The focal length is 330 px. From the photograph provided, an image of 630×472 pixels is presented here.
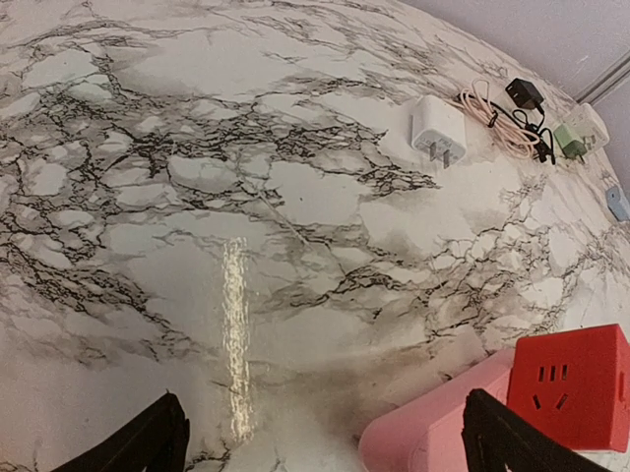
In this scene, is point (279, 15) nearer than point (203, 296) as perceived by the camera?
No

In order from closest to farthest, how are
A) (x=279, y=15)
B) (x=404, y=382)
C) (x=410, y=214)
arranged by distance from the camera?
(x=404, y=382)
(x=410, y=214)
(x=279, y=15)

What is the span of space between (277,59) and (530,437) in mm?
269

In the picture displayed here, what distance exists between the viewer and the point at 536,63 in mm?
482

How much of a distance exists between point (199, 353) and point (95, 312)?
5.3cm

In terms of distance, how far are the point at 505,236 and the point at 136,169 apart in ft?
0.88

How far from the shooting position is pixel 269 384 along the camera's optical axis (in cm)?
14.4

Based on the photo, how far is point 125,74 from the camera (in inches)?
7.05

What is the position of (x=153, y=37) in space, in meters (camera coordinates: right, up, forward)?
(-0.129, 0.157, 0.199)

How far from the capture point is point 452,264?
0.21 metres

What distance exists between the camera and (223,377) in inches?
5.45

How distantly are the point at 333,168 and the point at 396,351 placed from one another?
0.380ft

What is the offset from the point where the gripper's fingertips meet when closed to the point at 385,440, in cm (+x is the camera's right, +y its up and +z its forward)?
(2.5, -2.8, 2.6)

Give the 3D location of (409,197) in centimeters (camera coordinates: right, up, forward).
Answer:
(6.0, 3.1, 22.0)

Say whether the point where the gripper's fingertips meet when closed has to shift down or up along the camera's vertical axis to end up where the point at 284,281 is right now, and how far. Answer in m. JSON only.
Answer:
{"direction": "up", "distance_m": 0.033}

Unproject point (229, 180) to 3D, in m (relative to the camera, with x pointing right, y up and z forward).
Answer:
(-0.050, 0.034, 0.177)

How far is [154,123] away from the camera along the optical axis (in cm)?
17.3

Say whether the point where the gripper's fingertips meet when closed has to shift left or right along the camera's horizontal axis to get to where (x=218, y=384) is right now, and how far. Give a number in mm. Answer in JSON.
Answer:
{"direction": "left", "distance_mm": 48}

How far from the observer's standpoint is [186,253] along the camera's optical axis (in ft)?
0.51

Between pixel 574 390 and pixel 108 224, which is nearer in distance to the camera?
pixel 574 390

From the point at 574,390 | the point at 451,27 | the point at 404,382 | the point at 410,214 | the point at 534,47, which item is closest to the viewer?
the point at 574,390

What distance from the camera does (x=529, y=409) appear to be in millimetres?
126

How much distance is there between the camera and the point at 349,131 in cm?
22.4

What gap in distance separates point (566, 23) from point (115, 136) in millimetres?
679

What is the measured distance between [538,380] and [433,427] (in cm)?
6.5

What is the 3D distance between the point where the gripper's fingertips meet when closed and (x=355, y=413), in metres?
0.07

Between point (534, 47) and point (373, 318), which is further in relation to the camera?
point (534, 47)
